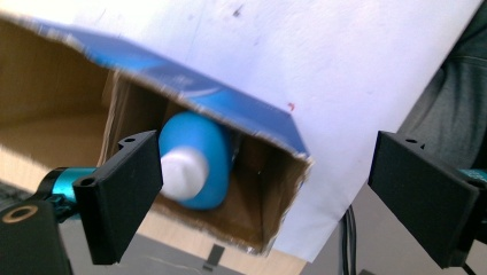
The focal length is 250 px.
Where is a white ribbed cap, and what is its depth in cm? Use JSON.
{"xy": [185, 169], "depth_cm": 15.5}
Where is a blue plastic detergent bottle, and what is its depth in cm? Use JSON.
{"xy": [195, 140], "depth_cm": 17.7}
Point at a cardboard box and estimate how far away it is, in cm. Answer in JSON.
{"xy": [76, 69], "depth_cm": 28.7}
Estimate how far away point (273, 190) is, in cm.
25.7
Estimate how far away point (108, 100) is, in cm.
35.0
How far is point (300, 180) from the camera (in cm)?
19.2
